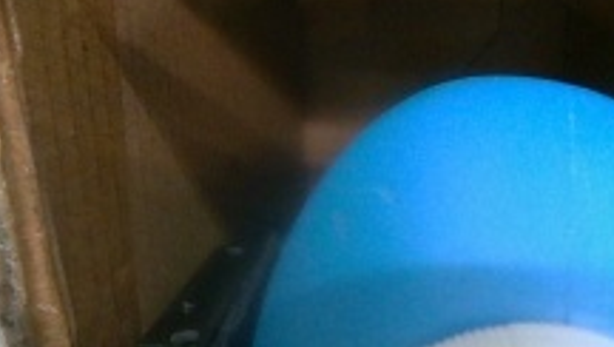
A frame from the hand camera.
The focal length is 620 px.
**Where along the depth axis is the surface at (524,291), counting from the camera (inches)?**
2 in

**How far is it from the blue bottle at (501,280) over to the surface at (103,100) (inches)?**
2 in

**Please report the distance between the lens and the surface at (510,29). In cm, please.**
21 cm

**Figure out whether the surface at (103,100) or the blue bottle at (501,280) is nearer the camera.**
the blue bottle at (501,280)

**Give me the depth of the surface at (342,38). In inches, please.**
9 in

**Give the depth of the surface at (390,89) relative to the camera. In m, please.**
0.22 m

